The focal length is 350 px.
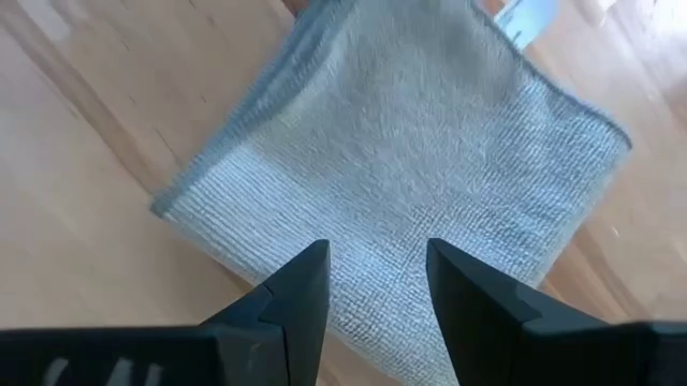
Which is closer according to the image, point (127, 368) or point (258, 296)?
point (127, 368)

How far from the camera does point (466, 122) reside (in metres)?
0.16

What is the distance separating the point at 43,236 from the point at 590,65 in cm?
26.4

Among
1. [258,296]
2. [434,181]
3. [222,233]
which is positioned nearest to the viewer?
[258,296]

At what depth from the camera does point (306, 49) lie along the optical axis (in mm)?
149

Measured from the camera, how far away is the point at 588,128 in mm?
164

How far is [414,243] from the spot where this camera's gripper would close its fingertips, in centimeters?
5.0

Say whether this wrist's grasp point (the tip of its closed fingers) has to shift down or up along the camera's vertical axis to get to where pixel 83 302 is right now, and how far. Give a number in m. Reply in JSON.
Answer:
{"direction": "down", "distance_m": 0.027}

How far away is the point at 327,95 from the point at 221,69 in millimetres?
48

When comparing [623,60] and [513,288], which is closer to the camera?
[513,288]

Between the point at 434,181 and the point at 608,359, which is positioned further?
the point at 434,181

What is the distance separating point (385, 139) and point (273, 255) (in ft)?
0.23

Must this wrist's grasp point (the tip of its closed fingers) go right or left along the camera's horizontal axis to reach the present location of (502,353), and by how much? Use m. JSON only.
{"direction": "right", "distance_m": 0.018}

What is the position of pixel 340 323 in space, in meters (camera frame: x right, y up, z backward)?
(-0.002, -0.052, -0.140)

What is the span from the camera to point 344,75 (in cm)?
15.2

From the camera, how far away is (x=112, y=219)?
0.15 meters

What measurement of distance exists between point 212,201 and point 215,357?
4.32 inches

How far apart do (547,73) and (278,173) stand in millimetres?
140

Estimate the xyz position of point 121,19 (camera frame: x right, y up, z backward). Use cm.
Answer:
(-9.6, 7.4, -14.7)

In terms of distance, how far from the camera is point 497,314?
0.215 ft

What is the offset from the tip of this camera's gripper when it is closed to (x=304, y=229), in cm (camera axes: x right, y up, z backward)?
(-2.8, 0.4, -3.6)

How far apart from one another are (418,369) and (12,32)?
21.8 centimetres

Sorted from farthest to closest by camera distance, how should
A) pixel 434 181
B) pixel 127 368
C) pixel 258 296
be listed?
pixel 434 181 → pixel 258 296 → pixel 127 368

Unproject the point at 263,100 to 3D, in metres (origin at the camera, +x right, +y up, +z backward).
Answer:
(-0.035, 0.040, -0.147)

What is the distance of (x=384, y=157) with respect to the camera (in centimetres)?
15.6

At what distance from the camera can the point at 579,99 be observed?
0.544ft

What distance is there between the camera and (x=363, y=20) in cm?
15.3
